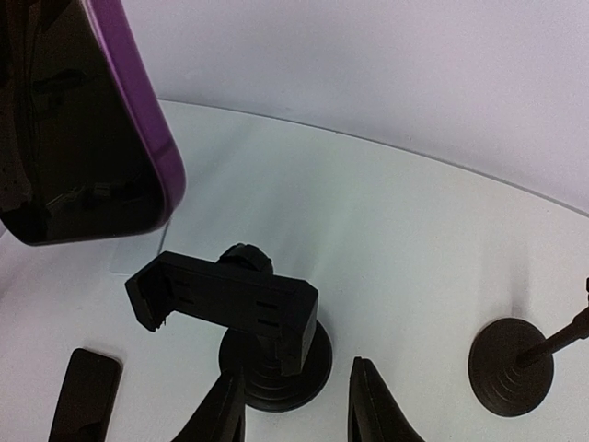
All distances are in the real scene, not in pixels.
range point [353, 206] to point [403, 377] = 22.9 centimeters
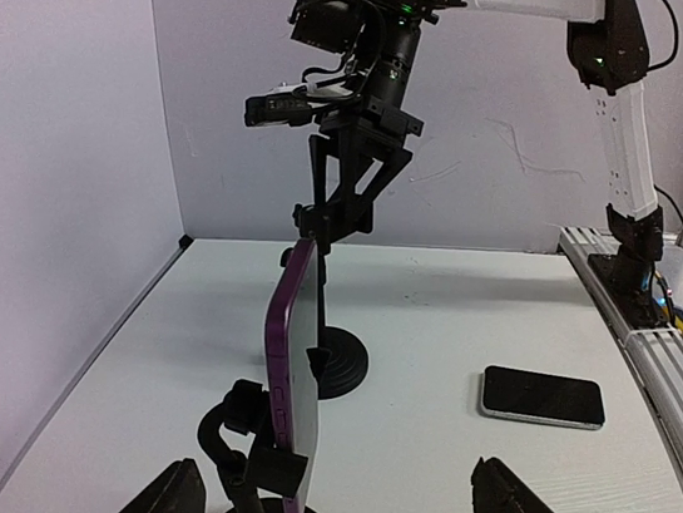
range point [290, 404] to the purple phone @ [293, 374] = 1.2 centimeters
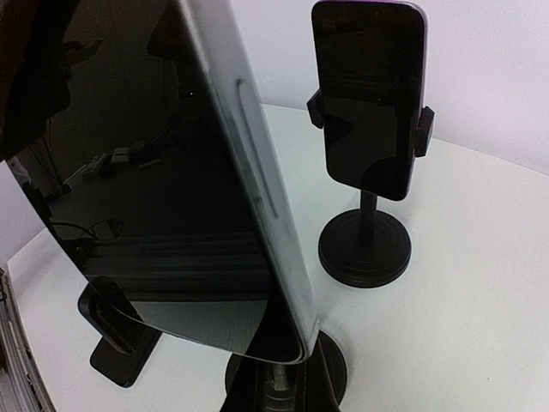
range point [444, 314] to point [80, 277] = 49.0 centimeters
